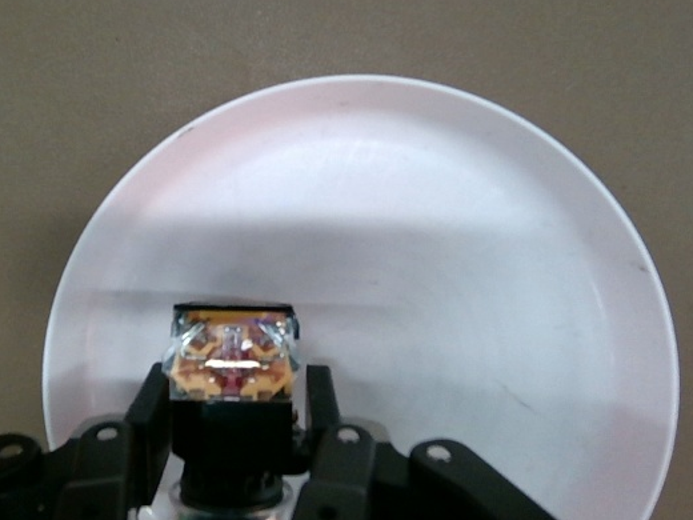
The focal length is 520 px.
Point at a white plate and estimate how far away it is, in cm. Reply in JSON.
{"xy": [475, 287], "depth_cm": 15.7}
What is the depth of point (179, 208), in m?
0.155
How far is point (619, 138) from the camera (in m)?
0.161
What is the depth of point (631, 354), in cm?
14.9
